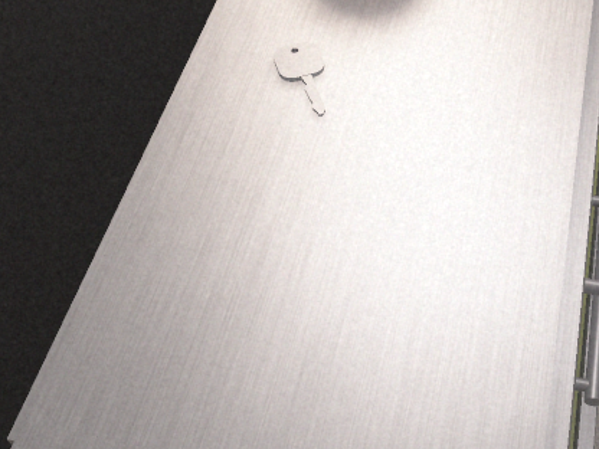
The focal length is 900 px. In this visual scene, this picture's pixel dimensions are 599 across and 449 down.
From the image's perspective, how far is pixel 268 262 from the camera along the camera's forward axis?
15.94 inches

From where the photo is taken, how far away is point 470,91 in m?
0.457

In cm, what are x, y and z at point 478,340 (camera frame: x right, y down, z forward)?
(7.5, 4.8, 37.4)

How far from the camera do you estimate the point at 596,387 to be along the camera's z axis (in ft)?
1.744

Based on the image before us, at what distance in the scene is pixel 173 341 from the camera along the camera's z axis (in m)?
0.385

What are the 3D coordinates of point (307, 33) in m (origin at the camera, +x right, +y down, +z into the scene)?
(0.004, -0.104, 0.491)

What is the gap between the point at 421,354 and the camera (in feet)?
1.220

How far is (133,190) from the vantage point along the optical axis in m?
0.435

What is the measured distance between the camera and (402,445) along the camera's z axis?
0.350 meters

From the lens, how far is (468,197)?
1.370 feet

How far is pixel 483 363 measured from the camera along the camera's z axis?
1.205 feet
